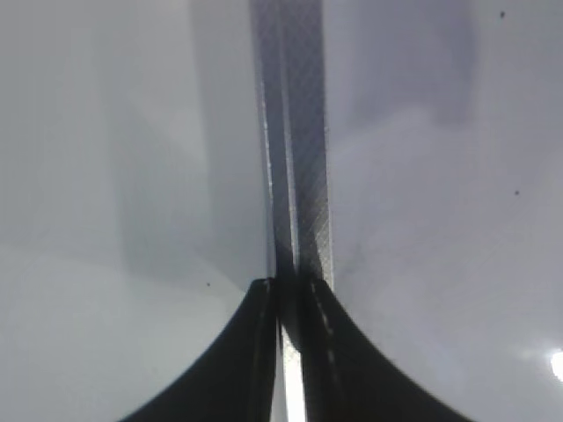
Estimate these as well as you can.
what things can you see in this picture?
dark gripper fingers, a long thin strip, a pale surface

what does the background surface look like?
it's a smooth, pale grey surface with a few small dark specks and soft shadows.

In this picture, how far from the camera is the spot at pixel x=344, y=403?
I'd estimate 0.064 metres.

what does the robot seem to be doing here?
it seems to be gripping or reaching for a long, thin strip-like object.

